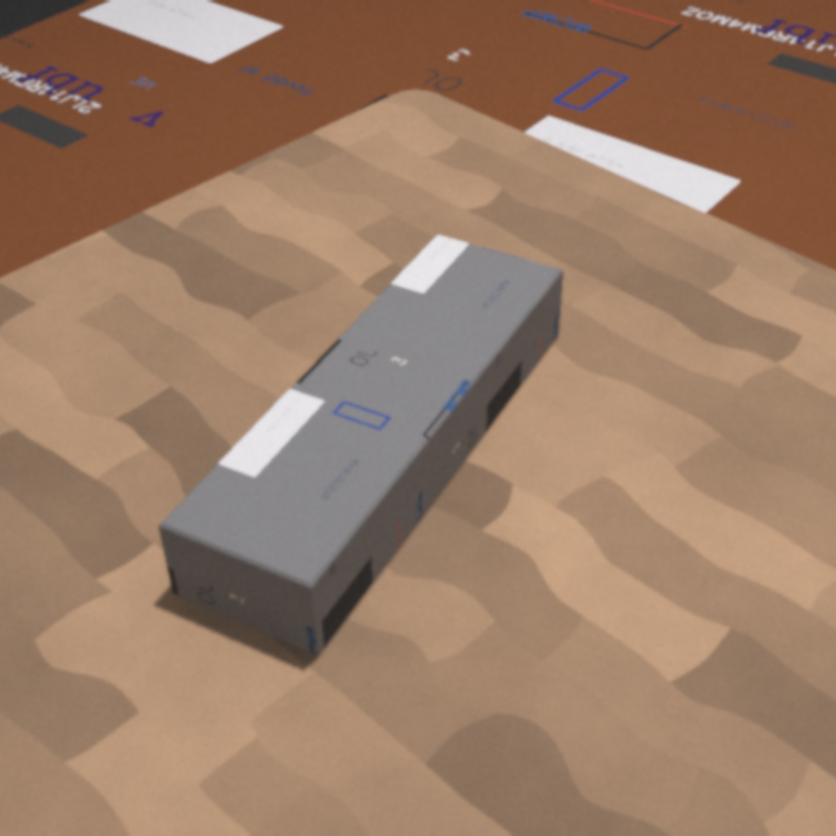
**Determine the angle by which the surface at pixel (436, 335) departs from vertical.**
Approx. 90 deg.

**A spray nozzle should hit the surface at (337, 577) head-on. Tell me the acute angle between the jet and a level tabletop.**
Approx. 0 deg.

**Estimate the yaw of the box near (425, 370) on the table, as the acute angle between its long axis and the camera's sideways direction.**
Approx. 62 deg.

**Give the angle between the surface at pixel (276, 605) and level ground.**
Approx. 90 deg.

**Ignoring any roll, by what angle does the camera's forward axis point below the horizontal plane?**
Approx. 41 deg.

